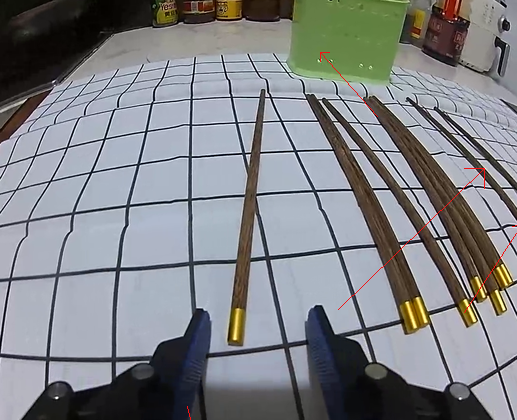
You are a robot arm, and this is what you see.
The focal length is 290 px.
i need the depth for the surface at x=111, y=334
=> 11.4 cm.
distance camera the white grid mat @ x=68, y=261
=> Somewhere near 13.9 cm.
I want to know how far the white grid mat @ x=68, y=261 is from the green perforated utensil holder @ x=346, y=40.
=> About 36.4 cm apart.
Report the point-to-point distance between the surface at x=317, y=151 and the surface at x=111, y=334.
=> About 18.8 cm, straight-line.
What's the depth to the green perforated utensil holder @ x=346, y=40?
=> Approximately 30.7 cm.
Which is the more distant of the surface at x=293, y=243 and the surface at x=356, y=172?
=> The surface at x=356, y=172 lies farther out.
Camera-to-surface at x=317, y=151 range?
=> 22.2 cm.
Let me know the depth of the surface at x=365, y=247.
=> 15.8 cm.
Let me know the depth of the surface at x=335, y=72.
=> Maybe 33.9 cm.
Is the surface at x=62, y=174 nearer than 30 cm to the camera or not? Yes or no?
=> Yes
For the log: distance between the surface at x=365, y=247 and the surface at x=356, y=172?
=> Around 6.6 cm.
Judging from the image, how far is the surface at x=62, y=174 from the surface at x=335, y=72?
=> ~32.6 cm
